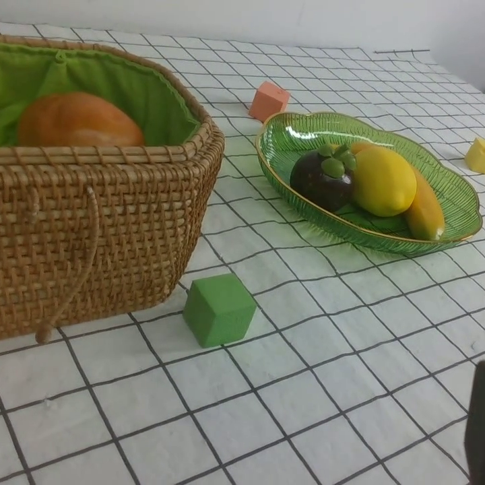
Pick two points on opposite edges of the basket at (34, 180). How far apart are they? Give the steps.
True size ≈ 20.7 cm
Edges: (34, 40), (34, 333)
Apparent size = 333 - 40 = 293 px
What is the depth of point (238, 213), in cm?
58.3
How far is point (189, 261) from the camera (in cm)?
50.4
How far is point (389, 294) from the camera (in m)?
0.556
